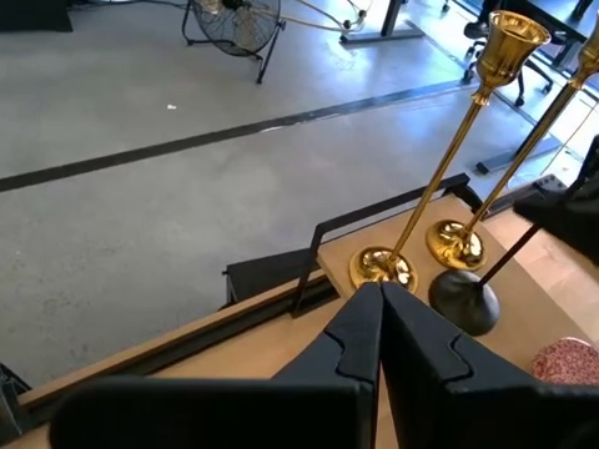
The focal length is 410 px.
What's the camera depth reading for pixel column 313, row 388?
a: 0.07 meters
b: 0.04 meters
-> b
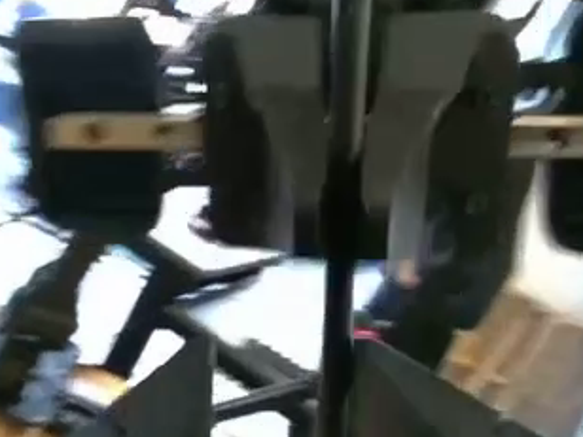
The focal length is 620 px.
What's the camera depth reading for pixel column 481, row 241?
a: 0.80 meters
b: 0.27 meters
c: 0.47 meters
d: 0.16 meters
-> d
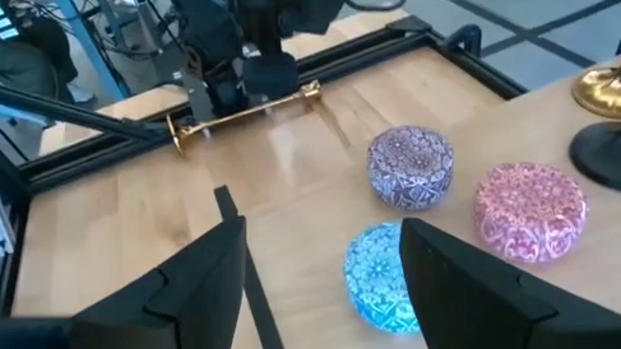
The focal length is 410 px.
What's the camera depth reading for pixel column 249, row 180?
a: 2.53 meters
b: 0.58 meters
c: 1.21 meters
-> b
